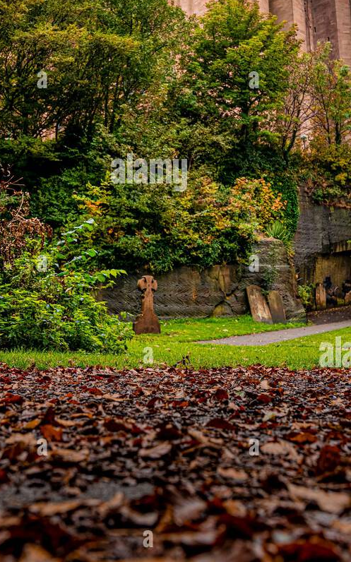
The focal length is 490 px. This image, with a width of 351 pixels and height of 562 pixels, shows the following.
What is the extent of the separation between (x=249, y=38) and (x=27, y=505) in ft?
62.5

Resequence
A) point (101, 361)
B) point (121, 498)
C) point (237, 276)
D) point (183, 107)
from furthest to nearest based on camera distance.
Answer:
point (183, 107)
point (237, 276)
point (101, 361)
point (121, 498)

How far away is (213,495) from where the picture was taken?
1613 mm

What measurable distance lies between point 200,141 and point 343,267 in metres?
7.56

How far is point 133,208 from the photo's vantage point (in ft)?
44.8

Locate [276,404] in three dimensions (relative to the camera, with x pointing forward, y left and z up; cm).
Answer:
(327, -63, -76)

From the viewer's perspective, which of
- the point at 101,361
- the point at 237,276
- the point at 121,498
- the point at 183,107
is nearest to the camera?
the point at 121,498

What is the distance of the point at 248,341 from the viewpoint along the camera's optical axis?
9937 millimetres

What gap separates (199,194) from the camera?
14.9 meters

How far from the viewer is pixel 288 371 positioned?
19.0ft

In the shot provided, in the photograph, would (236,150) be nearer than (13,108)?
No

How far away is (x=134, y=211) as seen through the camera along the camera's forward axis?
1364 centimetres

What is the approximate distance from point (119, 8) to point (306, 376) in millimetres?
17085

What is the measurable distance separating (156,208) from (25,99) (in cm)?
579

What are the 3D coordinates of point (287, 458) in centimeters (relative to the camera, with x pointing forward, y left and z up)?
(200, -42, -66)

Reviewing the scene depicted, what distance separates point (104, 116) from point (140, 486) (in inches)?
636

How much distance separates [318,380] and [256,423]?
252 centimetres

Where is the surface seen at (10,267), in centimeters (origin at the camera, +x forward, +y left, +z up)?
(660, 226, 19)

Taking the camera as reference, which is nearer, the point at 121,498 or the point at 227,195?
the point at 121,498

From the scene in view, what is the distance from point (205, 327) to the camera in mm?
12244

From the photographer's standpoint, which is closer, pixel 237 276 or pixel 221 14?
pixel 237 276

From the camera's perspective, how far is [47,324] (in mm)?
6577

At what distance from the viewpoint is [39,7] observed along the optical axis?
14423 mm
